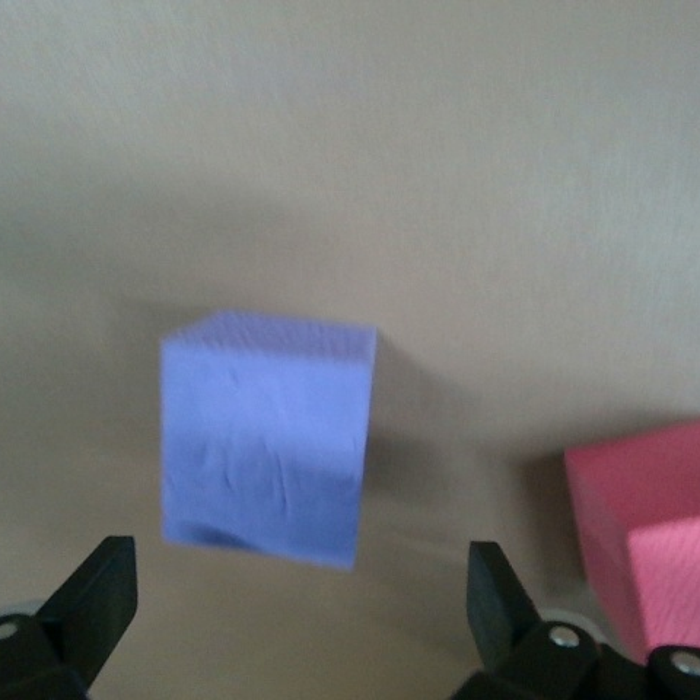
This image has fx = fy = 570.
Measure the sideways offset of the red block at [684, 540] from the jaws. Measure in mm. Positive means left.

-107

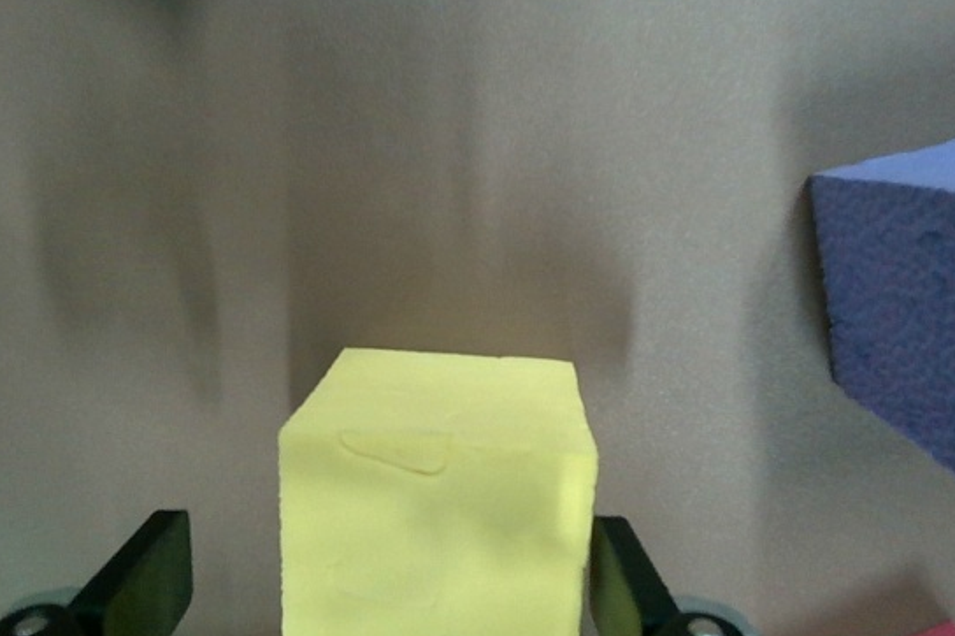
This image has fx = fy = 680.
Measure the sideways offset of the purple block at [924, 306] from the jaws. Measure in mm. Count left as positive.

-106

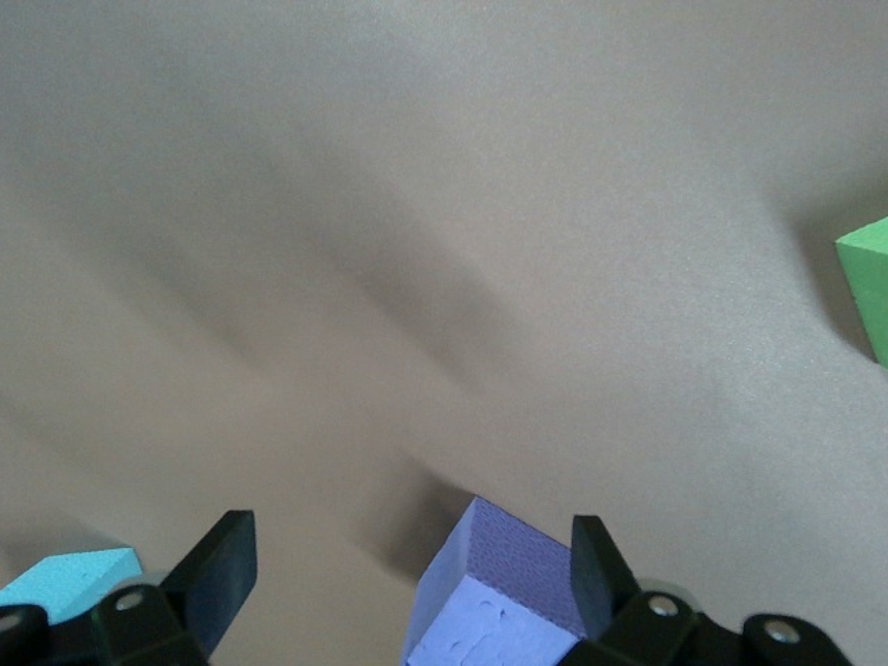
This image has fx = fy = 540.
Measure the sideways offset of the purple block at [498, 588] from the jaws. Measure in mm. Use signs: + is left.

-30

